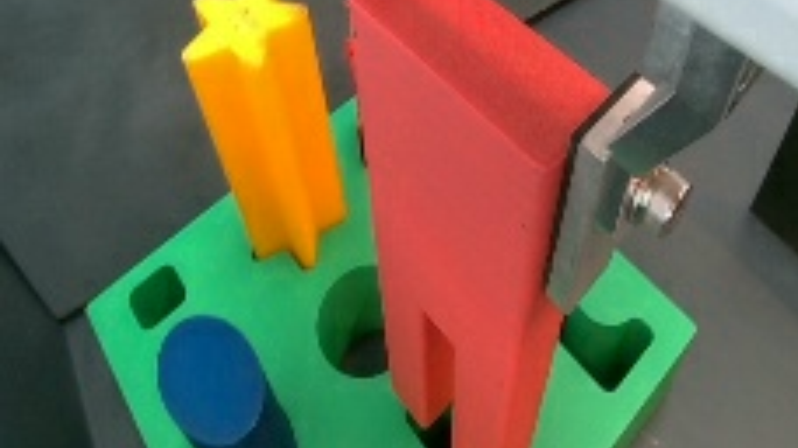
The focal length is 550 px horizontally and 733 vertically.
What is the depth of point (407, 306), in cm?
19.1
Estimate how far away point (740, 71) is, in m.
0.086
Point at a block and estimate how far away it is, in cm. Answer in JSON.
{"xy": [253, 71], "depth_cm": 22.2}
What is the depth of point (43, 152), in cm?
33.9
